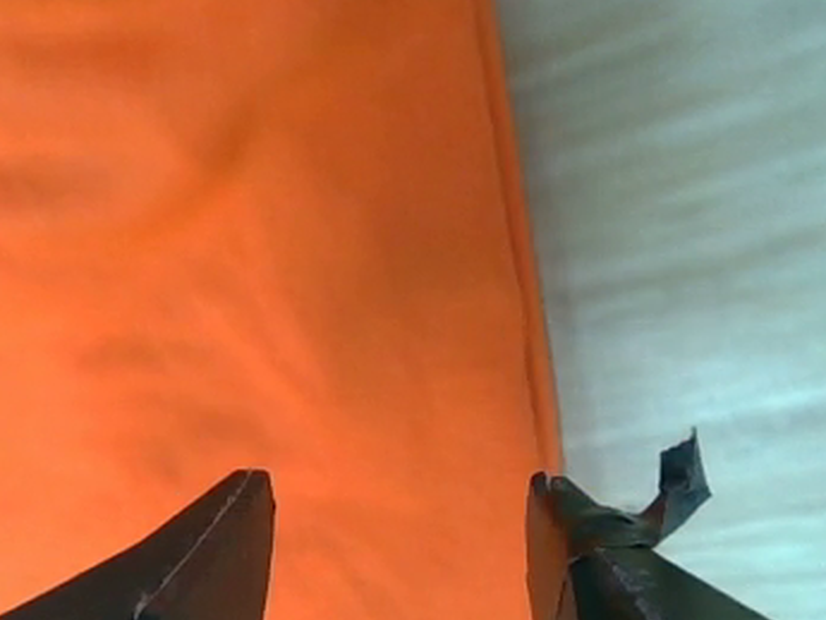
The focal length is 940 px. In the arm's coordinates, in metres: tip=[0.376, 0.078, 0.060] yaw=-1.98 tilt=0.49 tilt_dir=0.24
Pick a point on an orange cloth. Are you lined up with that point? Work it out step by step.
Orange cloth: pixel (82, 187)
Going straight down, the gripper lands at: (450, 400)
Offset right in the picture ≈ -0.068 m
Offset up in the picture ≈ 0.037 m
Picture right, in the arm's axes = (cos(yaw), sin(yaw)) = (cos(-1.98), sin(-1.98)) = (-0.398, -0.917)
Picture up, in the arm's axes = (-sin(yaw), cos(yaw)) = (0.917, -0.398)
Move = offset right × picture right + offset up × picture up = -0.068 × (-0.398, -0.917) + 0.037 × (0.917, -0.398) = (0.061, 0.048) m
Goal = tip + move = (0.376, 0.078) + (0.061, 0.048) = (0.437, 0.126) m
Length of the move = √(0.061² + 0.048²) = 0.078 m
Lined up (within 0.02 m)? 0.078 ≥ 0.02, so no
